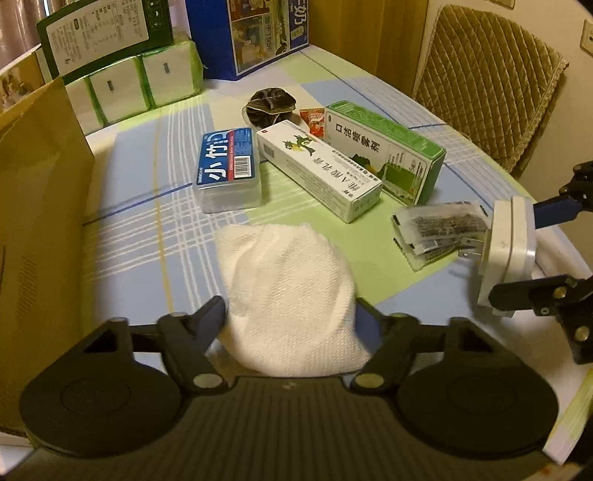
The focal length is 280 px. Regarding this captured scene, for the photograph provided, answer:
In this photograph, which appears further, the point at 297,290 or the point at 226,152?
the point at 226,152

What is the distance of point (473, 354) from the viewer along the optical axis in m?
0.062

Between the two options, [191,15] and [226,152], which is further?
[191,15]

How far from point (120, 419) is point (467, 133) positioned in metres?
0.907

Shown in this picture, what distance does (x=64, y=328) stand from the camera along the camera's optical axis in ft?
0.459

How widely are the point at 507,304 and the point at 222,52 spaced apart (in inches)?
19.63

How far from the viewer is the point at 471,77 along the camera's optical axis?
0.567 m

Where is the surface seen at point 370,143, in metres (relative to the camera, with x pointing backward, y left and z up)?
(-0.225, -0.070, 0.080)

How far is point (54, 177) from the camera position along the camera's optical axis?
179mm

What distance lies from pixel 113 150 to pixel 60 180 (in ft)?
0.443

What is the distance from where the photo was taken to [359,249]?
0.679 ft

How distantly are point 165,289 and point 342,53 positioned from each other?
78.3 cm

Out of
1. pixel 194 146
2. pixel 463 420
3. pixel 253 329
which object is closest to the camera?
pixel 463 420

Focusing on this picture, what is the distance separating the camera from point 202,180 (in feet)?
0.707

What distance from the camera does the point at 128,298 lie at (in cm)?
18.3

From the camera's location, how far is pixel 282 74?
0.433 metres

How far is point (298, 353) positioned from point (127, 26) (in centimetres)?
45.0

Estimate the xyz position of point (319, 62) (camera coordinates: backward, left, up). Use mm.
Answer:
(-478, -60, 347)

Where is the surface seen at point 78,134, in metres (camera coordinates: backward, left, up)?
(-0.248, 0.258, 0.123)

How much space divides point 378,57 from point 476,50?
1.060 feet

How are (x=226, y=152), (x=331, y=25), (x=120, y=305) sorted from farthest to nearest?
1. (x=331, y=25)
2. (x=226, y=152)
3. (x=120, y=305)

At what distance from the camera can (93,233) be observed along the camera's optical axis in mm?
223
